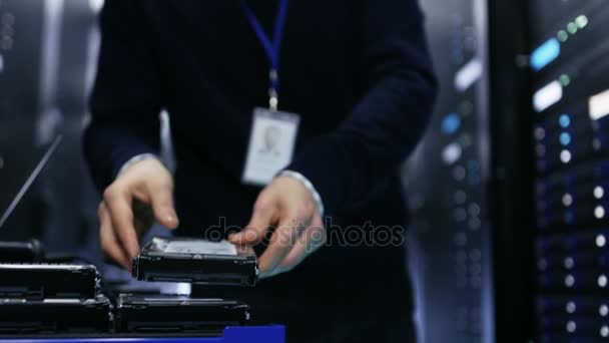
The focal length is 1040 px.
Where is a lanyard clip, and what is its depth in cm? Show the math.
Position in the image: (273, 90)
Endpoints: (273, 69), (273, 111)
Apparent span = 111 - 69 = 42 px
True span ≈ 5.0 cm
Depth = focal length * true span / apparent span = 1040 * 5.0 / 42 = 123.8 cm
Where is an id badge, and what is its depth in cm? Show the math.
Position in the image: (269, 144)
Endpoints: (255, 185), (281, 111)
Apparent span = sqrt((281 - 255)^2 + (185 - 111)^2) = 78 px
True span ≈ 9.0 cm
Depth = focal length * true span / apparent span = 1040 * 9.0 / 78 = 120.0 cm
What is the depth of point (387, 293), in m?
1.233
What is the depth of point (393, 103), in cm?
112.7
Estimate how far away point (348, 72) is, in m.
1.266
